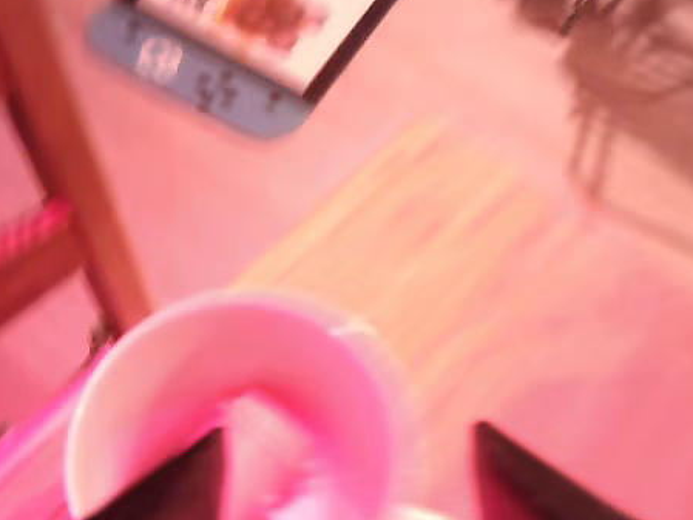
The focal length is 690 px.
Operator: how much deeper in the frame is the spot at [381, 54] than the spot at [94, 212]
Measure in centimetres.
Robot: About 99.6 centimeters
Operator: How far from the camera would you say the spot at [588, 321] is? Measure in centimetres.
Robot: About 28.7 centimeters
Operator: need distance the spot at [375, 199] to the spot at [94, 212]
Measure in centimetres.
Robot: About 20.0 centimeters
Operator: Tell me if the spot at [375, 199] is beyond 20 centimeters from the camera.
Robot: Yes
